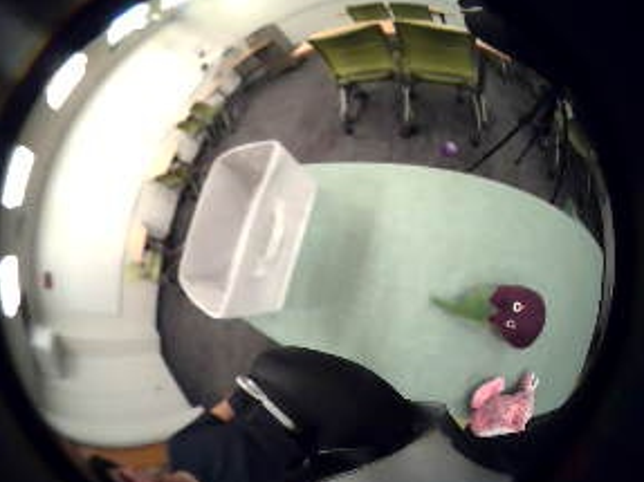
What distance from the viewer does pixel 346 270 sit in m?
0.351

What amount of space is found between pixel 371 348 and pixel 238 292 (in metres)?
0.268

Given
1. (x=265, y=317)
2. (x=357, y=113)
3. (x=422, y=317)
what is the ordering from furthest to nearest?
(x=357, y=113), (x=265, y=317), (x=422, y=317)

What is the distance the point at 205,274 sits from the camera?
0.416 metres

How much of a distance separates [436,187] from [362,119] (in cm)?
132.4

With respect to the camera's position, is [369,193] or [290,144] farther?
[290,144]

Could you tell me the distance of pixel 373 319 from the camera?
312mm

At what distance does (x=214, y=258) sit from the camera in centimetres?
43.3

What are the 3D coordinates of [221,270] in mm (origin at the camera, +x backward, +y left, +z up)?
(-457, 296, -91)

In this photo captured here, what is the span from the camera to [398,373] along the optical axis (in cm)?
27.0

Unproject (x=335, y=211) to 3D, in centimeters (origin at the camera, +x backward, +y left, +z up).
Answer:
(-38.3, -3.1, 6.4)

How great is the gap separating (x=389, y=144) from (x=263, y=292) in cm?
128.5

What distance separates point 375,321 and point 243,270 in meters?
0.259

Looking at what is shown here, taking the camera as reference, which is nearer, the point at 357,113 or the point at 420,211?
the point at 420,211

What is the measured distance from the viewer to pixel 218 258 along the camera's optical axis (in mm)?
446

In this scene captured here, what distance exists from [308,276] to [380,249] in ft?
0.519

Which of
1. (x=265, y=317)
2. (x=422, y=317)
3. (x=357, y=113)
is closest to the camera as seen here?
(x=422, y=317)

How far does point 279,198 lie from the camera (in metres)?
0.307

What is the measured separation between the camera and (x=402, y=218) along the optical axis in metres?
0.327

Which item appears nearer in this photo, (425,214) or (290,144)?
(425,214)

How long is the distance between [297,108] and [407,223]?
2029mm

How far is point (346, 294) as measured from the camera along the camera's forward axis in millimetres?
340

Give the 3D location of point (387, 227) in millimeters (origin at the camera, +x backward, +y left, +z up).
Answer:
(-336, -127, 25)
